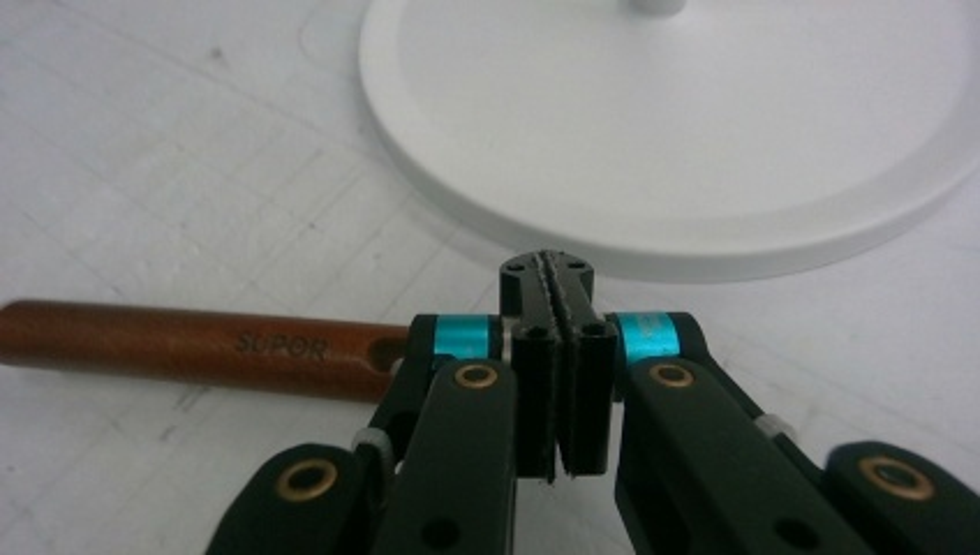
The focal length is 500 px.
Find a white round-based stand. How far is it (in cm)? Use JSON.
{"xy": [703, 139], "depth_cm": 13.9}
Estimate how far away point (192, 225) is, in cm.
15.6
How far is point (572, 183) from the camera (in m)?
0.135
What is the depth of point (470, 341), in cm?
8.1
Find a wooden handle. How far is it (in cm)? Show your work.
Location: (290, 354)
Edges: (199, 383), (204, 314)
Span in the image = √((204 - 199)² + (383 - 314)²) = 69 px
True span ≈ 1.6 cm
Depth = focal length × true span / span in the image = 500 × 1.6 / 69 = 11.6 cm
